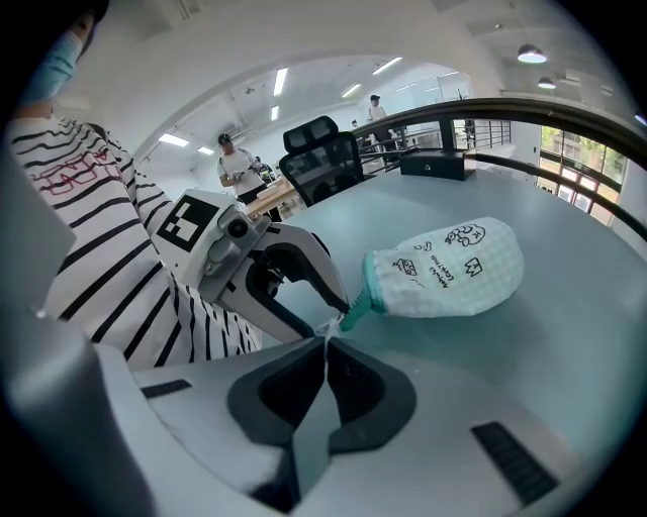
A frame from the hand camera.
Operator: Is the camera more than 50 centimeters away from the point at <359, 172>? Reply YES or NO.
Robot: YES
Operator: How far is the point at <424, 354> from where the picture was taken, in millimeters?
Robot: Estimated at 130 millimeters.
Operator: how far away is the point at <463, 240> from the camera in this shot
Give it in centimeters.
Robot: Maybe 13.9 centimeters.
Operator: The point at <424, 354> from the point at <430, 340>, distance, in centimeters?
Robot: Close to 1.8 centimeters.
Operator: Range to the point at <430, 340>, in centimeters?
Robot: Looks like 13.8 centimeters.
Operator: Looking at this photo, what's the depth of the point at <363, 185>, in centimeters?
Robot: 58.3 centimeters.
